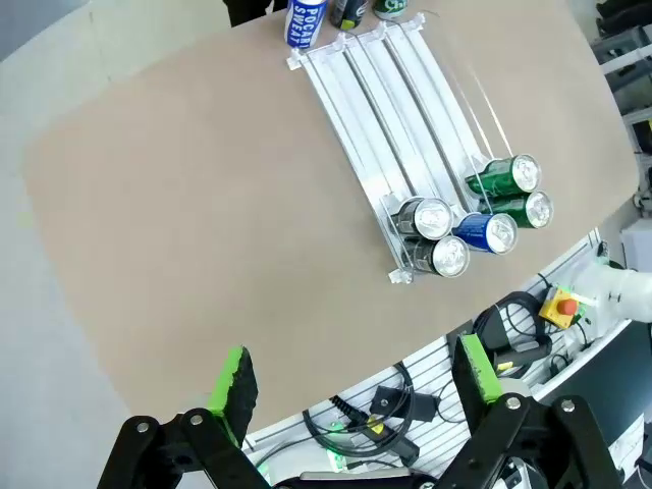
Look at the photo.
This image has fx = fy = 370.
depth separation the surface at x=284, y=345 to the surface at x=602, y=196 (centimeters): 9.1
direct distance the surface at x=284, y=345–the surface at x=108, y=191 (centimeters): 35.7
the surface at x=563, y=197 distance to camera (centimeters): 61.0
